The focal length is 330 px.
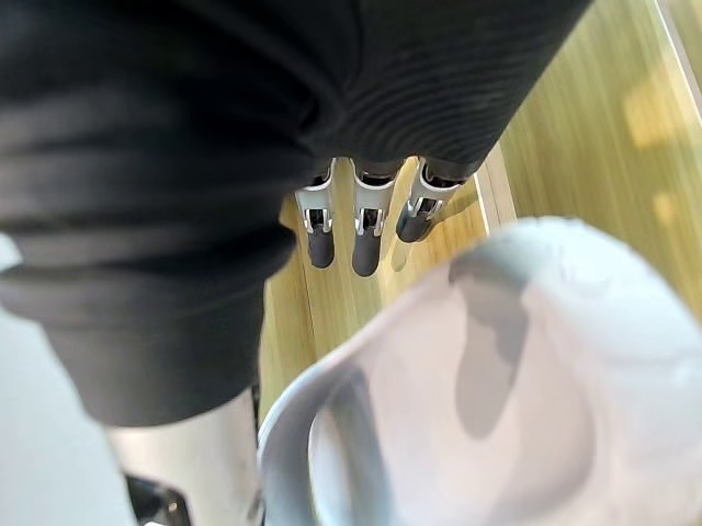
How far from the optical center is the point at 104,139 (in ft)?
0.12

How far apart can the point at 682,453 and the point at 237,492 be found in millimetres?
119

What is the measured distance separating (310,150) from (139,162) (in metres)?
0.03

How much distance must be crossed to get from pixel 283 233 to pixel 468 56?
0.139 ft

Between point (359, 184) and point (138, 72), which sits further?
point (359, 184)

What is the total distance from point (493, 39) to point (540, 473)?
150 millimetres

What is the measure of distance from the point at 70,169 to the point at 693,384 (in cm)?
16.0

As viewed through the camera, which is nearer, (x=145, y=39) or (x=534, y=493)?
(x=145, y=39)

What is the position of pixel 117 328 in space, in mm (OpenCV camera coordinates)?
(-32, 8, 48)

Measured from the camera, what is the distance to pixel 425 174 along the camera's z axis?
0.12 metres

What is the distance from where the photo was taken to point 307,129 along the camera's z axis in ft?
0.18

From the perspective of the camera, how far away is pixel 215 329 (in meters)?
0.06

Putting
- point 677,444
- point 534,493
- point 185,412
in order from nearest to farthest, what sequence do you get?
point 185,412 → point 677,444 → point 534,493

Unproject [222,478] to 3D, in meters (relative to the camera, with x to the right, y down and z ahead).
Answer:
(-0.023, 0.039, 0.063)

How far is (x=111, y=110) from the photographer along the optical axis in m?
0.04

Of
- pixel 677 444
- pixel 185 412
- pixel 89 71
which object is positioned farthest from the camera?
pixel 677 444

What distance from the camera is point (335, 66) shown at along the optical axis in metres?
0.05

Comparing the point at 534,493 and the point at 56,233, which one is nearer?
the point at 56,233

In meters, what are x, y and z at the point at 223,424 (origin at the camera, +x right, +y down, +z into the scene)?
(-0.022, 0.028, 0.062)

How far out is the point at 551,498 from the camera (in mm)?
128

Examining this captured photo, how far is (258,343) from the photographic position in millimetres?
67

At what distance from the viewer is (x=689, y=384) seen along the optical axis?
0.10 meters

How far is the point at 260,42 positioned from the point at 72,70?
0.79 inches
